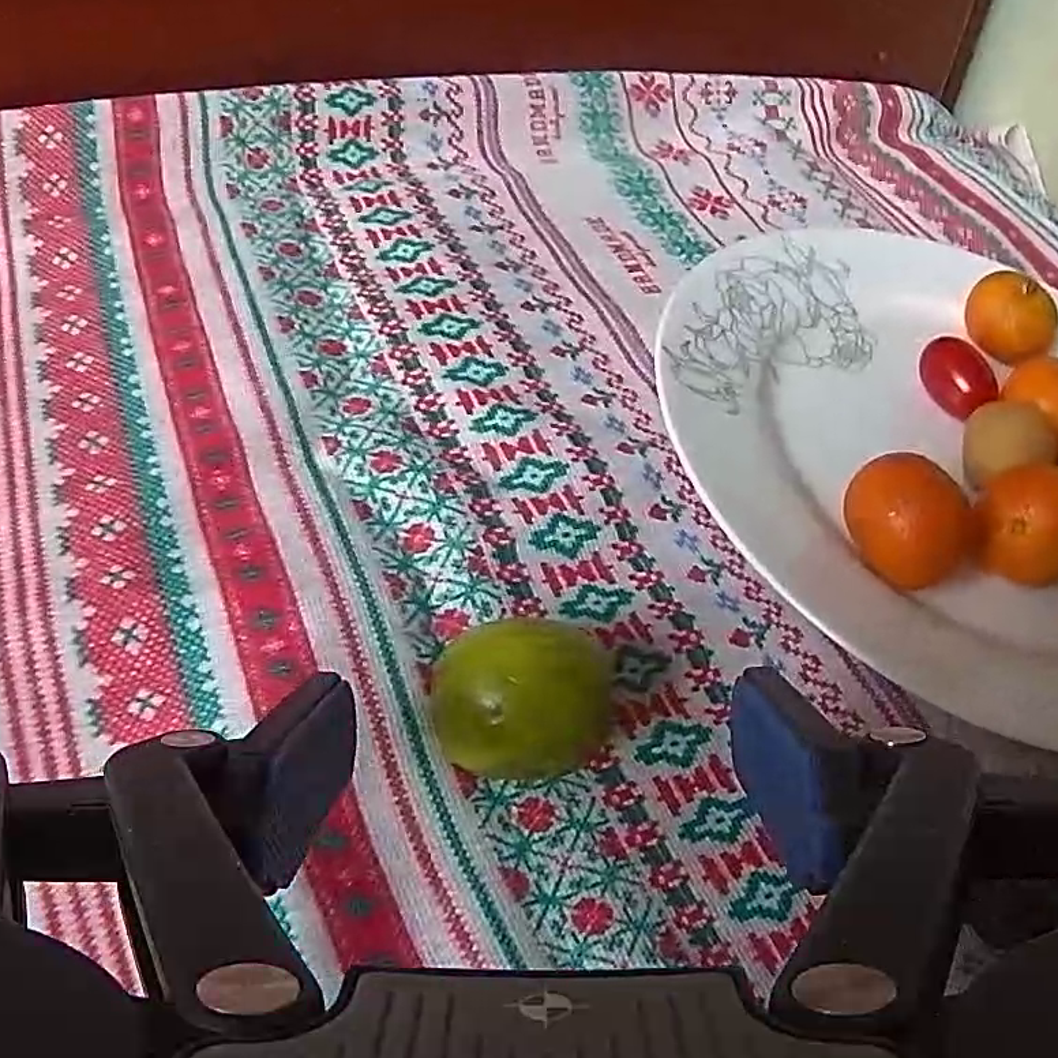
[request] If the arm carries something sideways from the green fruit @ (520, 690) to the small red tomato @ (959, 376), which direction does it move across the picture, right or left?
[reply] right
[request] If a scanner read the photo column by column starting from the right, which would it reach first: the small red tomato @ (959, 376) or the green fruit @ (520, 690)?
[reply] the small red tomato
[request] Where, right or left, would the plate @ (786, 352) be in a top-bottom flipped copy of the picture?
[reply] right
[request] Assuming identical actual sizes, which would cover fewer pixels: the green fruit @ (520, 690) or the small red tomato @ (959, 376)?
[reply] the small red tomato
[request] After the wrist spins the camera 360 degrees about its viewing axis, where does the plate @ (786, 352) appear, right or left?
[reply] right
